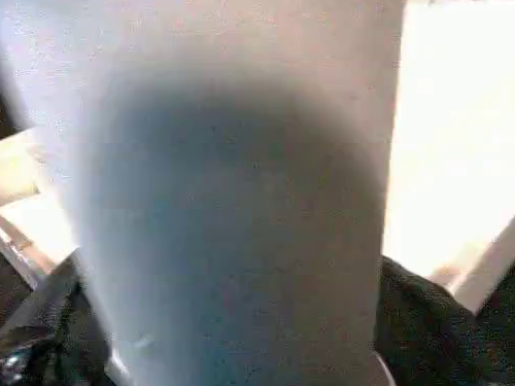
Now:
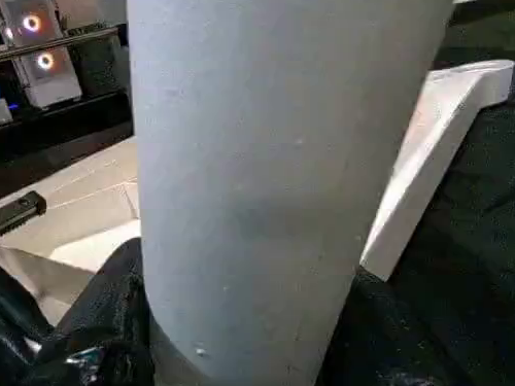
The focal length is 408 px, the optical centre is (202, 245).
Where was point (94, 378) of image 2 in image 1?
on the gripper
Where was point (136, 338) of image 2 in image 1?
on the gripper
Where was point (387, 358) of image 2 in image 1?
on the gripper
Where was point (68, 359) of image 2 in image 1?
on the gripper
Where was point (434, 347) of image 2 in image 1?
on the gripper
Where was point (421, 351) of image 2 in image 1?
on the gripper
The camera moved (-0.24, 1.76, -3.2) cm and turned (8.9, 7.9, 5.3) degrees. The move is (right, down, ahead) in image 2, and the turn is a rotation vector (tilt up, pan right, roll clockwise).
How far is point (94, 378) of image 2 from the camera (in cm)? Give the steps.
Same point in image 1: it moves with the camera, so can't triangulate
Depth ≈ 5.6 cm
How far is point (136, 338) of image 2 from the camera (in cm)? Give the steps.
Same point in image 1: it moves with the camera, so can't triangulate
Depth ≈ 6.6 cm
